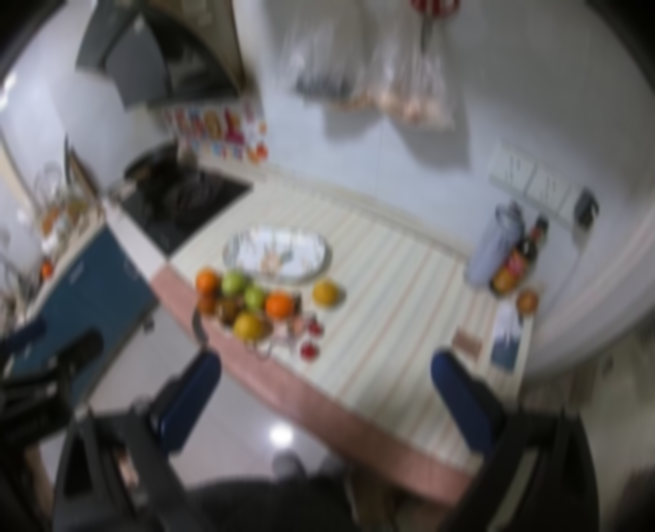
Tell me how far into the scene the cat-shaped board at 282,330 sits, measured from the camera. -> 53.9 cm
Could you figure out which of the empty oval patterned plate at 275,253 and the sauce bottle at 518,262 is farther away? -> the empty oval patterned plate
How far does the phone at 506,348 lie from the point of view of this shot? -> 46.5 cm
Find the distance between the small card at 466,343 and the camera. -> 49.1 cm
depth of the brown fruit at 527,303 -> 48.4 cm
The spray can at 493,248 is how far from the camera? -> 45.8 cm
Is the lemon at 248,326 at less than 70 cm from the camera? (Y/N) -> Y
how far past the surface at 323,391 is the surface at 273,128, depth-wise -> 23.5 cm
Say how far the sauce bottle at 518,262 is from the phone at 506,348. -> 20.1 cm
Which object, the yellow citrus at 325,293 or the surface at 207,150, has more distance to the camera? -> the surface at 207,150
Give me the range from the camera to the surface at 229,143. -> 86.6 cm
